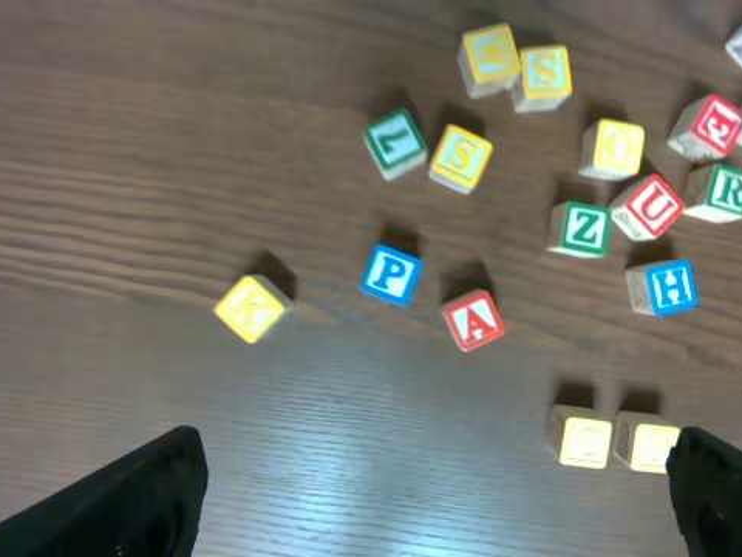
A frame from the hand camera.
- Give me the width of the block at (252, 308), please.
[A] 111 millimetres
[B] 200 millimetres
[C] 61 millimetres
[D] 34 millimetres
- D
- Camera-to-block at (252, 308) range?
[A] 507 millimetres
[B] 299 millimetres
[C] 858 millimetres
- B
